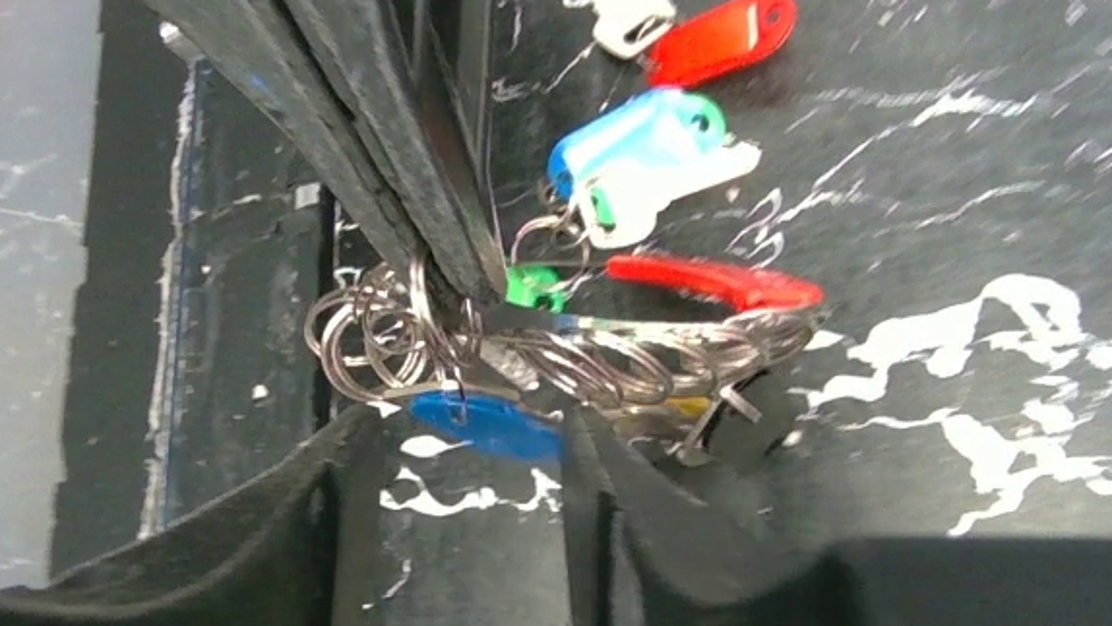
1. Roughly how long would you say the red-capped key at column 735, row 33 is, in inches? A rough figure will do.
2in
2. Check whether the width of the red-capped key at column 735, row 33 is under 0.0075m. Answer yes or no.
no
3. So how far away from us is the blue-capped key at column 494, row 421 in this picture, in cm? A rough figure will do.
16cm
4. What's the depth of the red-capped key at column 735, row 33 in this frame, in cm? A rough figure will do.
24cm
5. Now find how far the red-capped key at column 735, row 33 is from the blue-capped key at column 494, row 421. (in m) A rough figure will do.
0.15m
